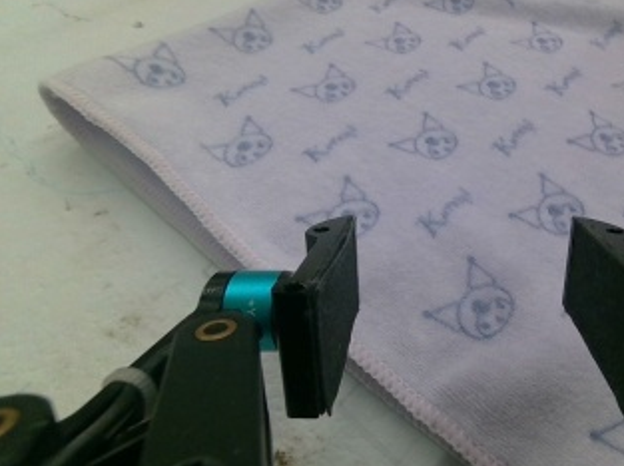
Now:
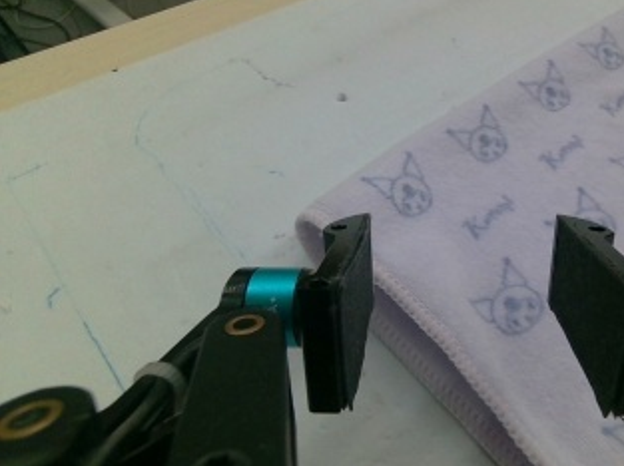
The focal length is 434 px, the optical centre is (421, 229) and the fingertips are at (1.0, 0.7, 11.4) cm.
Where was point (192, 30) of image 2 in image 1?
out of view
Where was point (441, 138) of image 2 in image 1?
[204, 34]
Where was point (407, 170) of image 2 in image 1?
[159, 54]
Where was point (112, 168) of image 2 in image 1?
out of view
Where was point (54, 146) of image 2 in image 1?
out of view
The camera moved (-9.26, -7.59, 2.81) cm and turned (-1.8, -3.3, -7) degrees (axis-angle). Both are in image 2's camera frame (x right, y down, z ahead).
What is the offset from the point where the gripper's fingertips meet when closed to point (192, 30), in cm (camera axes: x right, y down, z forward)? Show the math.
In image 1: out of view, so can't triangulate
Estimated depth ≈ 26.5 cm
Right of the camera ≈ -14.1 cm
Down from the camera ≈ -12.3 cm
Offset = (right, down, depth) - fingertips = (-14.1, -12.3, 26.5) - (1.0, 0.7, 11.4) = (-15.1, -13.0, 15.1) cm
Would the fingertips close on that exact spot? no
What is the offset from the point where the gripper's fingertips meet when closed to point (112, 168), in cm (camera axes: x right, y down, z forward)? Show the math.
In image 1: out of view, so can't triangulate
Estimated depth ≈ 19.2 cm
Right of the camera = (x - centre x) · depth / focal length = (112 - 421) · 19.2 / 434 = -13.7 cm
Down from the camera = (y - centre y) · depth / focal length = (168 - 229) · 19.2 / 434 = -2.7 cm
Offset = (right, down, depth) - fingertips = (-13.7, -2.7, 19.2) - (1.0, 0.7, 11.4) = (-14.7, -3.4, 7.8) cm
Would the fingertips close on that exact spot? no
